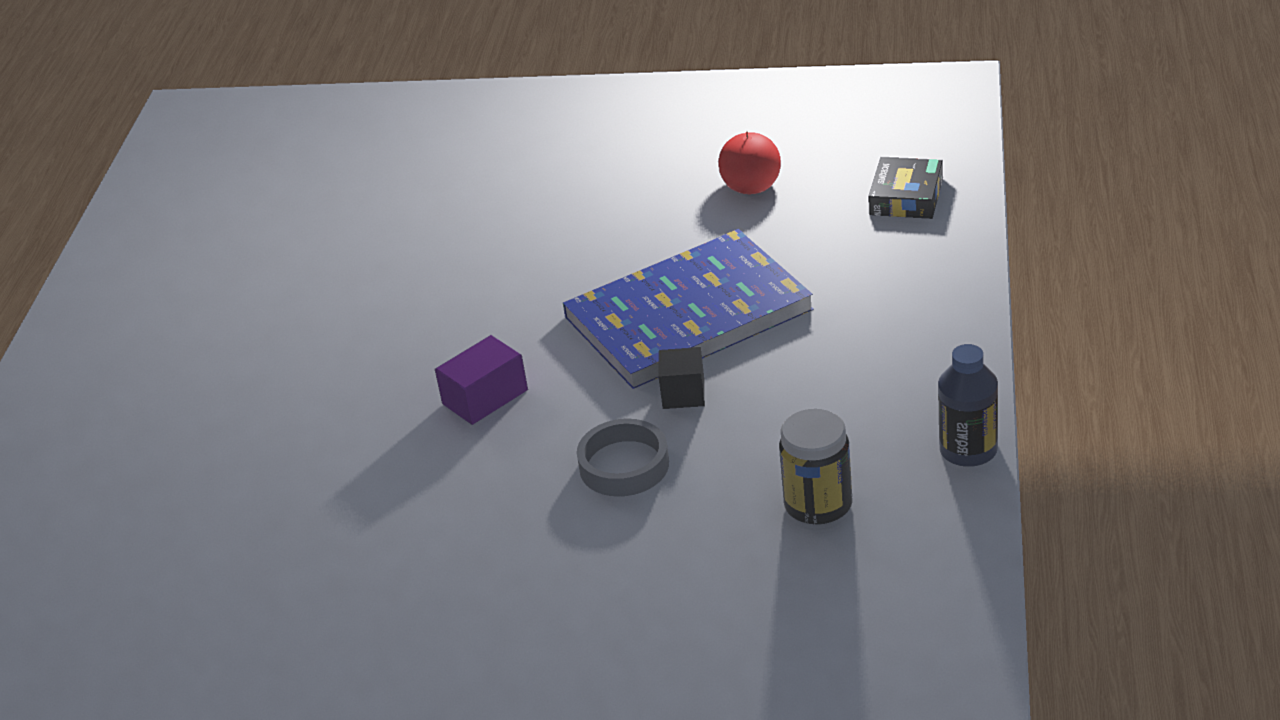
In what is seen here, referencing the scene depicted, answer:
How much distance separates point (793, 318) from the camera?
223.2cm

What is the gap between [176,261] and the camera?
2.449 meters

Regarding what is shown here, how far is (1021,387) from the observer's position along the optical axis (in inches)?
133.71

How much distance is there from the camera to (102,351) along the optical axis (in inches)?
91.41

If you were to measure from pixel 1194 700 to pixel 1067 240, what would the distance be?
110.9 cm

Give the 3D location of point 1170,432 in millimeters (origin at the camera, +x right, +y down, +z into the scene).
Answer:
(851, 116, 3271)

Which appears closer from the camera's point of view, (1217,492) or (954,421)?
(954,421)

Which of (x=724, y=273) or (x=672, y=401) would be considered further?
(x=724, y=273)

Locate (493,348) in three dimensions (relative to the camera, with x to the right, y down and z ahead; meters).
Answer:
(-0.156, -0.012, 2.164)

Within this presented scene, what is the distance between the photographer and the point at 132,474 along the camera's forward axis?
84.43 inches

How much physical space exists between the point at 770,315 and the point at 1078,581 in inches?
40.90

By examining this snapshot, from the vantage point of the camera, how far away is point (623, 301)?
7.395 ft

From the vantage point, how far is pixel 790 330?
2.217m

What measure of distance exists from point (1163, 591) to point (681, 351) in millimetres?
1184

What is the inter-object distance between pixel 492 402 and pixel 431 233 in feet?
1.176

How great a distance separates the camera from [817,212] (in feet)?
7.828

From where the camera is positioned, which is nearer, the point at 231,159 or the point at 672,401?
the point at 672,401
